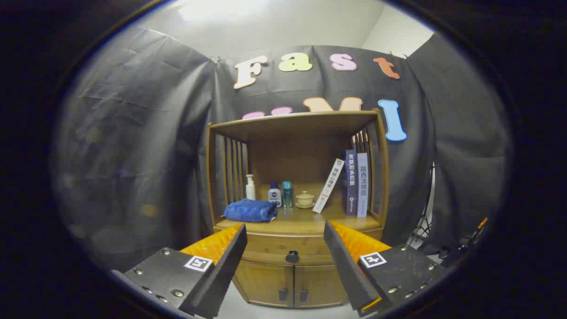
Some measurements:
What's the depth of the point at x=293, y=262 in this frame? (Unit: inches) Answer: approx. 13.7 in
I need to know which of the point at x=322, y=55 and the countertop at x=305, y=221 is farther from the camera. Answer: the point at x=322, y=55
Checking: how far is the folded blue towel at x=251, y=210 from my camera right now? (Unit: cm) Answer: approx. 47.1 cm
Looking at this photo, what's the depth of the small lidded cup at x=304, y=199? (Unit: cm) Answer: approx. 62.2 cm
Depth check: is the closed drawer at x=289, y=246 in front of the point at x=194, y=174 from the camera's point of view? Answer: yes
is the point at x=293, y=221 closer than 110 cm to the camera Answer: yes
